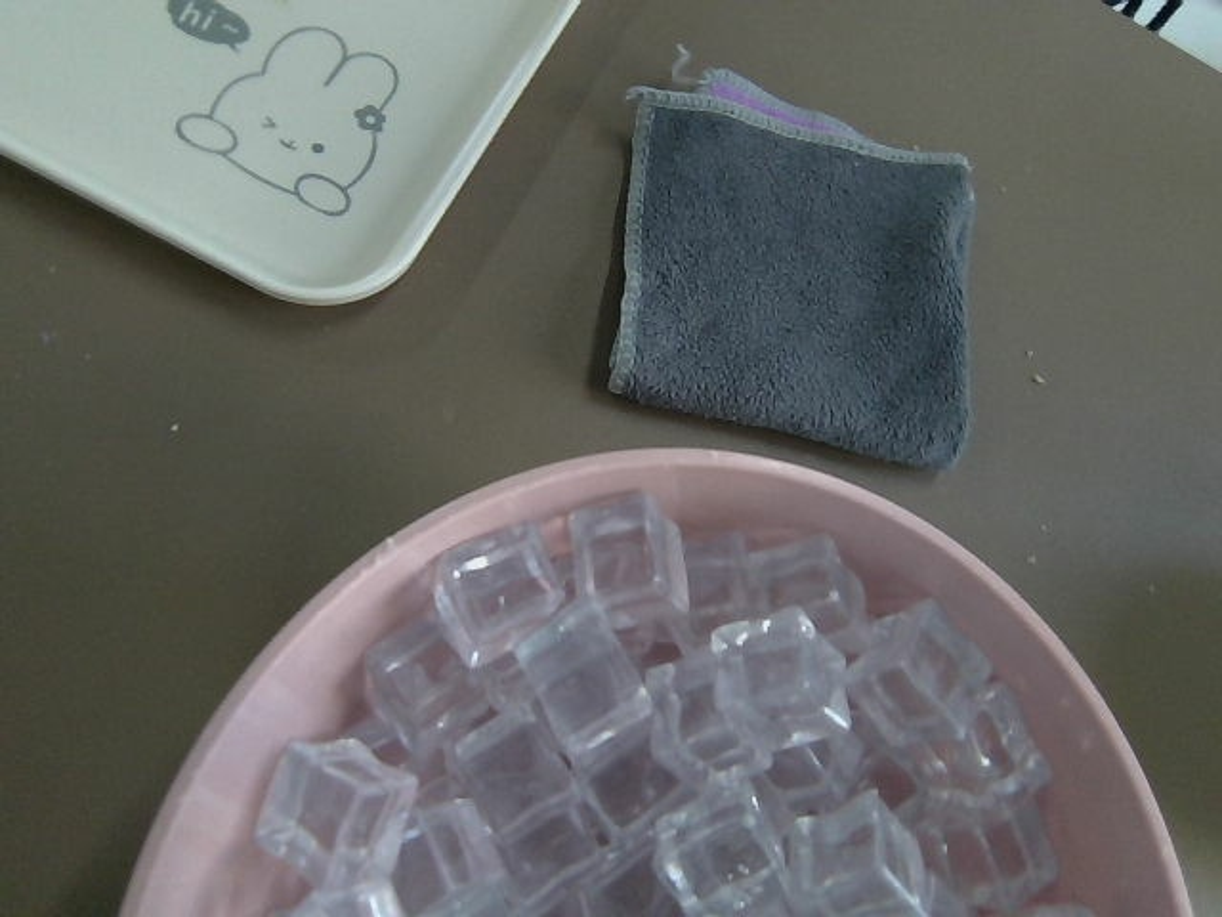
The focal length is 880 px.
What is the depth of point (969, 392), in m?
0.298
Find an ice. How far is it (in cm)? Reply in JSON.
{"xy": [337, 807], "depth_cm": 18.0}
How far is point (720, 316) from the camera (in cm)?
29.4
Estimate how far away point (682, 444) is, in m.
0.289
